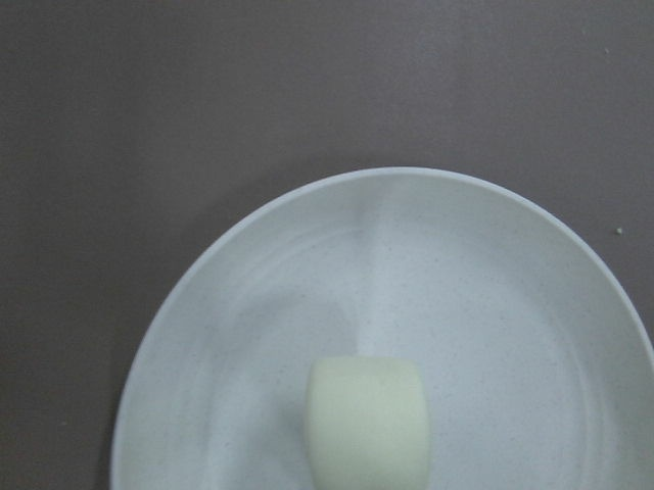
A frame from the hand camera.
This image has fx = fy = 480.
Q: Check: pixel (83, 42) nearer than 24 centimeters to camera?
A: Yes.
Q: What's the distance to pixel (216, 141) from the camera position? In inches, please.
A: 7.7 inches.
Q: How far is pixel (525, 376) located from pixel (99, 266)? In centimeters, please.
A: 17.6 centimeters.
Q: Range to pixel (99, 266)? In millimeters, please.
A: 183 millimeters.
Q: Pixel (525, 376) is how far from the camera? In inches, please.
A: 7.7 inches.
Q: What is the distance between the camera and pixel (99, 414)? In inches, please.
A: 6.9 inches.
